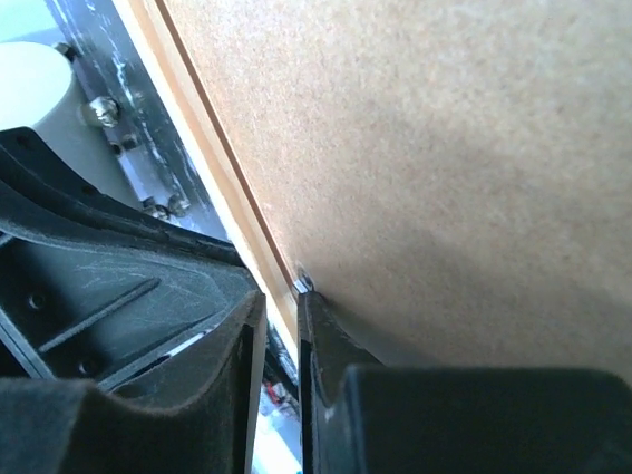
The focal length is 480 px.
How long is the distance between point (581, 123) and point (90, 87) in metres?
0.491

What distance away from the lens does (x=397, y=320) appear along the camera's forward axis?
11.0 cm

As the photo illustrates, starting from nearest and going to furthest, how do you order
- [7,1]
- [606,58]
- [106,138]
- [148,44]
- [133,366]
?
[606,58], [148,44], [133,366], [106,138], [7,1]

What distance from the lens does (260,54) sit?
10.2cm

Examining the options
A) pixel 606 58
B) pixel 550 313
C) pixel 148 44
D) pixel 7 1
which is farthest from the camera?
pixel 7 1

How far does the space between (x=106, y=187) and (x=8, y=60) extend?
0.522 ft

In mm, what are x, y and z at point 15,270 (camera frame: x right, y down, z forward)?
(-107, 12, 168)

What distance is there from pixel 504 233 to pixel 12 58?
52.8 centimetres

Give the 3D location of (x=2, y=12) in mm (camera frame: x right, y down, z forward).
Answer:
(-322, -231, 487)

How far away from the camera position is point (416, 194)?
0.077 metres

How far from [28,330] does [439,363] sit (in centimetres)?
14.0

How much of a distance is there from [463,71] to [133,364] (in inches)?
6.24

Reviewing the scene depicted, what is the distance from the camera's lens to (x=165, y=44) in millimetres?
134

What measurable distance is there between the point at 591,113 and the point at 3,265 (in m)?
0.182

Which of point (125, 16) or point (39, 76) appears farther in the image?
point (39, 76)

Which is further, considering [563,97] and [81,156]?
[81,156]

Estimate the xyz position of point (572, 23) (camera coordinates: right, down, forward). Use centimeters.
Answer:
(2.2, -1.8, 4.1)

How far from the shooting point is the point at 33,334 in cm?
16.5

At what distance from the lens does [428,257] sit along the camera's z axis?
0.274 feet

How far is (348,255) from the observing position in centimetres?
11.6

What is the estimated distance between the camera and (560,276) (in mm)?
59

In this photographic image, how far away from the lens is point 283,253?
15.3 centimetres

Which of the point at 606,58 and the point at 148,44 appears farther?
the point at 148,44
